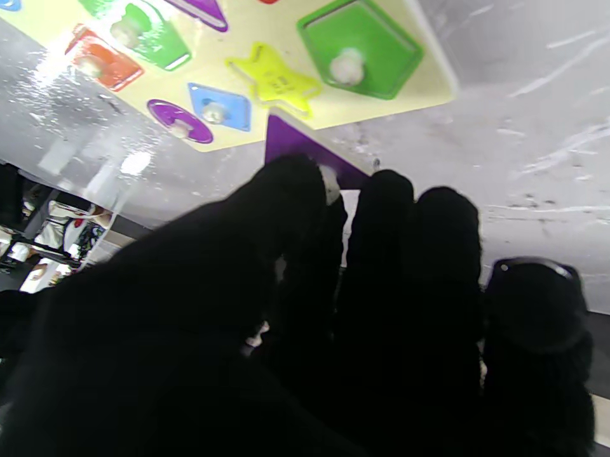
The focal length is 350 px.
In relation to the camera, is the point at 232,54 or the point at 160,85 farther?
the point at 160,85

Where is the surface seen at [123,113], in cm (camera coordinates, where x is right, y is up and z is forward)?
(-14.5, 9.3, 28.4)

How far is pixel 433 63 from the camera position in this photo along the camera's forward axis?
0.424 feet

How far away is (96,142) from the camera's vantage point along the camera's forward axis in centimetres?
38.1

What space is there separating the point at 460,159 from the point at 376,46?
0.274 feet

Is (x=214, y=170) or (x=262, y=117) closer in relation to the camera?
(x=262, y=117)

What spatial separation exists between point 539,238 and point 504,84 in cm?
15.0

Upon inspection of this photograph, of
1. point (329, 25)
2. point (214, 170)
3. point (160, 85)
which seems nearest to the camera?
point (329, 25)

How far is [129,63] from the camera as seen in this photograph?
0.20 m

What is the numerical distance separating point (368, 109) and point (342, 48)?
0.04 metres

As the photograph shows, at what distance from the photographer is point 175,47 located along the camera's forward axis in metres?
0.18

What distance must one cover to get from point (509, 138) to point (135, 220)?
79.9 centimetres

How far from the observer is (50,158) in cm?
53.3

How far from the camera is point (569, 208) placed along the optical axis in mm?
188

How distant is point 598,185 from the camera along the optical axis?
6.36 inches

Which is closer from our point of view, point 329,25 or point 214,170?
point 329,25

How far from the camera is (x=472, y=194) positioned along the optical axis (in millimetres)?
212

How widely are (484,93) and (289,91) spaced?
0.300ft

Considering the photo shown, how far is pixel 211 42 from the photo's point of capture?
0.16 metres

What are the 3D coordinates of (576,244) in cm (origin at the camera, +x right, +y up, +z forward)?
(18.2, -1.1, 22.2)

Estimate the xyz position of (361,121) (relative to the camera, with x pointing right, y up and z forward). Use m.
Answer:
(0.030, 0.057, 0.183)

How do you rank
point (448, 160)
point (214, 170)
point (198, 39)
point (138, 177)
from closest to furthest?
1. point (198, 39)
2. point (448, 160)
3. point (214, 170)
4. point (138, 177)

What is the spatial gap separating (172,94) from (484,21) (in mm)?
181
